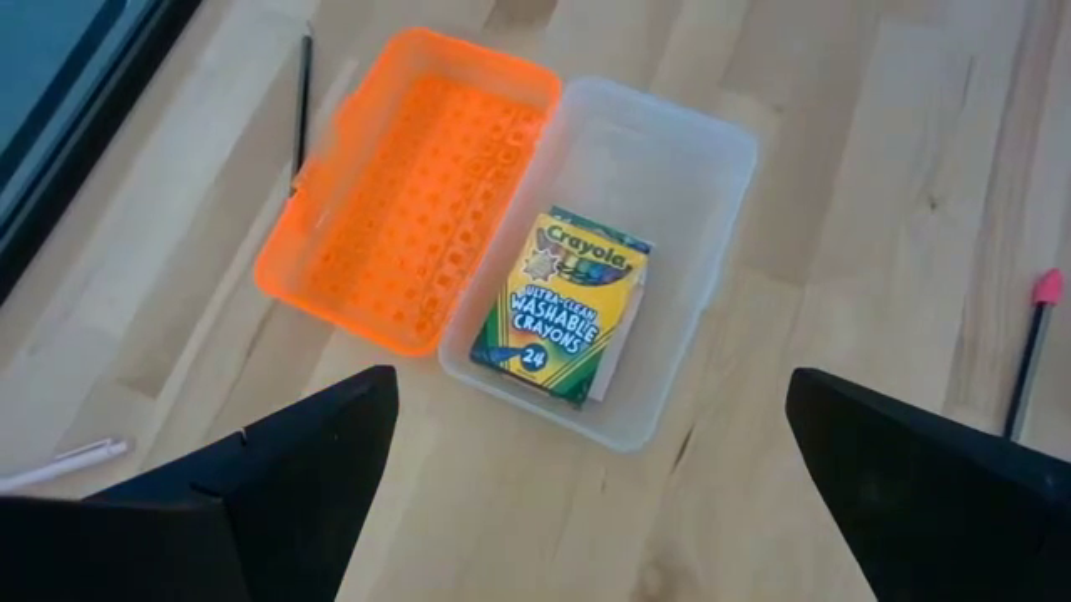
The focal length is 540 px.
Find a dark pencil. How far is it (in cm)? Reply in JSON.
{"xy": [307, 39], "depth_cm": 43.3}
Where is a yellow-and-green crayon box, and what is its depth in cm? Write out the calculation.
Pixel: (563, 310)
Endpoints: (532, 383), (597, 225)
Span in the image = sqrt((597 - 532)^2 + (383 - 225)^2) = 171 px
Real span: about 10.3 cm
Depth = focal length * real span / span in the image = 540 * 10.3 / 171 = 32.5 cm
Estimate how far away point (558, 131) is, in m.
0.377
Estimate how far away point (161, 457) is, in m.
0.350
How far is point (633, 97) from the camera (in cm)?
35.7
